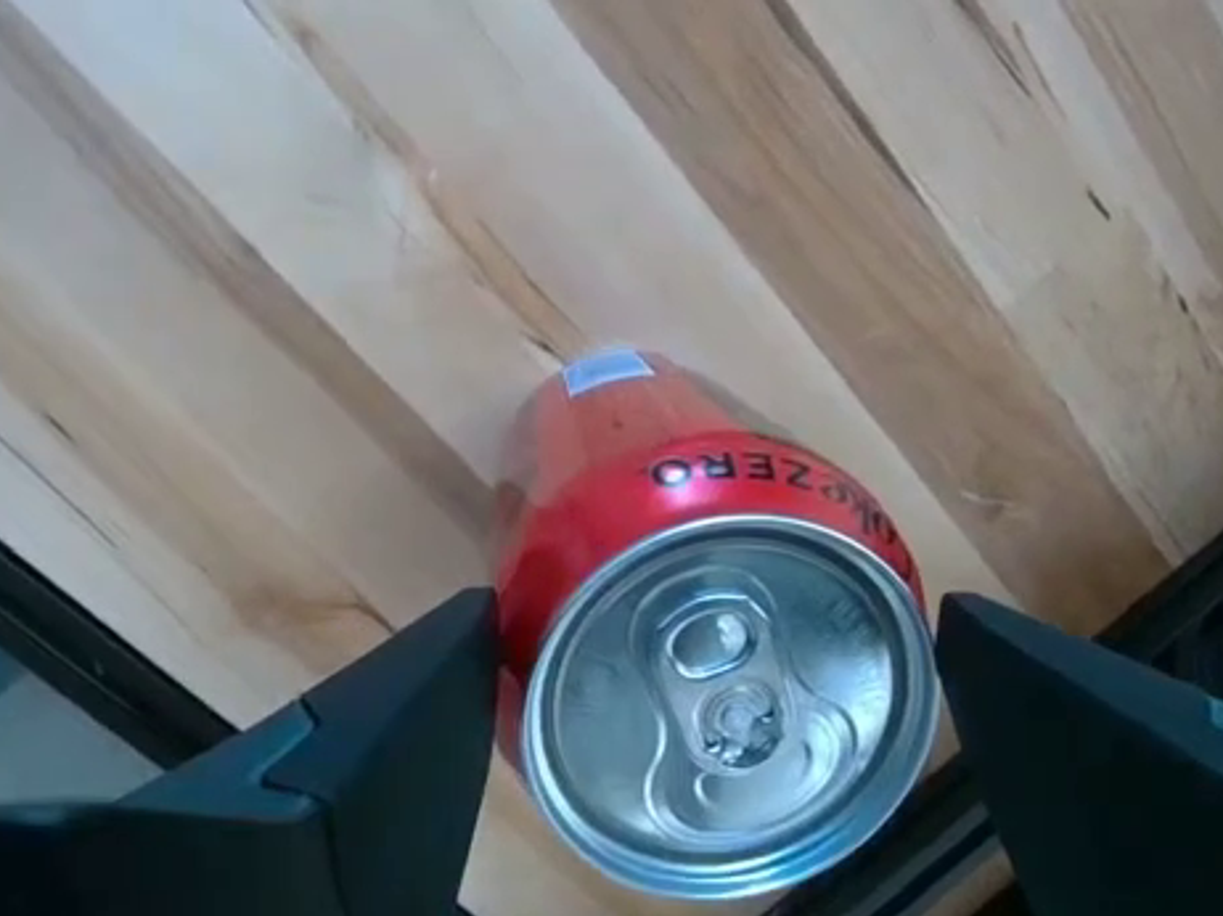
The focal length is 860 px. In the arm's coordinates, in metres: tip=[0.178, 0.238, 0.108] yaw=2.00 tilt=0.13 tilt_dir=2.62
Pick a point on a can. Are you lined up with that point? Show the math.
Can: pixel (716, 726)
Where the gripper would land: (740, 625)
Offset right in the image: about -0.004 m
Offset up in the image: about -0.013 m
Image right, in the arm's axes = (cos(yaw), sin(yaw)) = (cos(2.00), sin(2.00)) = (-0.416, 0.909)
Image up, in the arm's axes = (-sin(yaw), cos(yaw)) = (-0.909, -0.416)
Move = offset right * image right + offset up * image up = -0.004 * (-0.416, 0.909) + (-0.013) * (-0.909, -0.416) = (0.013, 0.002) m
Goal = tip + move = (0.178, 0.238) + (0.013, 0.002) = (0.191, 0.240) m
Distance to move = sqrt(0.013^2 + 0.002^2) = 0.013 m
Lined up (within 0.02 m)? 0.013 < 0.02, so yes
